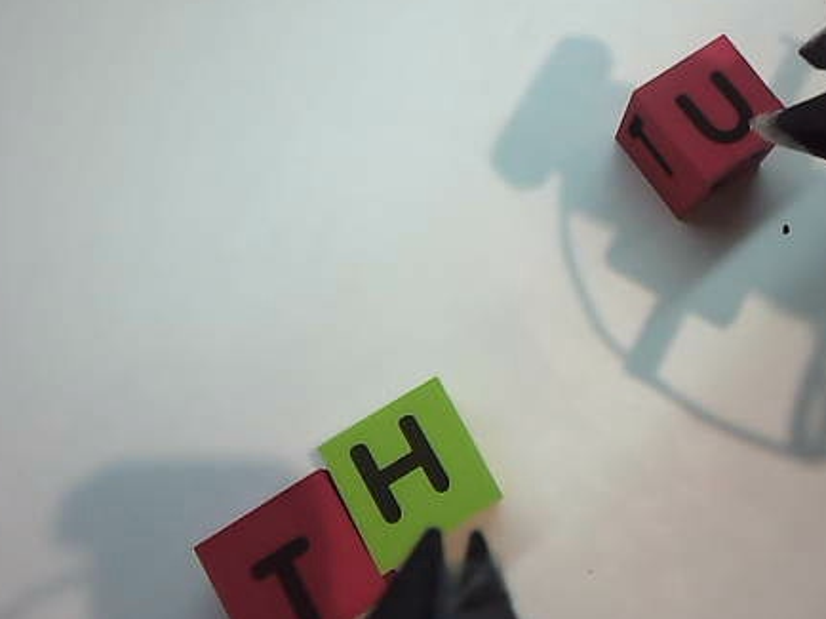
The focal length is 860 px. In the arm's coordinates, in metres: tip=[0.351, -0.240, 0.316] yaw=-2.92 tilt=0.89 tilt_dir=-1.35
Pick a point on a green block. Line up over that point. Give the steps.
Green block: pixel (408, 469)
Going straight down, the gripper lands at: (507, 569)
Gap right in the picture ≈ -0.036 m
Gap up in the picture ≈ 0.034 m
Picture right, in the arm's axes = (cos(yaw), sin(yaw)) = (cos(-2.92), sin(-2.92)) = (-0.976, -0.220)
Picture up, in the arm's axes = (-sin(yaw), cos(yaw)) = (0.220, -0.976)
Move = gap right × picture right + gap up × picture up = -0.036 × (-0.976, -0.220) + 0.034 × (0.220, -0.976) = (0.043, -0.025) m
Target = tip + move = (0.351, -0.240) + (0.043, -0.025) = (0.394, -0.265) m
Distance to move = √(0.043² + (-0.025)²) = 0.050 m
Already lined up (within 0.02 m)? 0.050 ≥ 0.02, so no
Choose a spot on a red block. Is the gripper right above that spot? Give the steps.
Red block: pixel (686, 136)
Going straight down, the gripper lands at: (507, 569)
Gap right in the picture ≈ 0.072 m
Gap up in the picture ≈ 0.172 m
Picture right, in the arm's axes = (cos(yaw), sin(yaw)) = (cos(-2.92), sin(-2.92)) = (-0.976, -0.220)
Picture up, in the arm's axes = (-sin(yaw), cos(yaw)) = (0.220, -0.976)
Move = gap right × picture right + gap up × picture up = 0.072 × (-0.976, -0.220) + 0.172 × (0.220, -0.976) = (-0.032, -0.184) m
Target = tip + move = (0.351, -0.240) + (-0.032, -0.184) = (0.319, -0.424) m
Distance to move = √((-0.032)² + (-0.184)²) = 0.187 m
Lined up (within 0.02 m)? 0.187 ≥ 0.02, so no
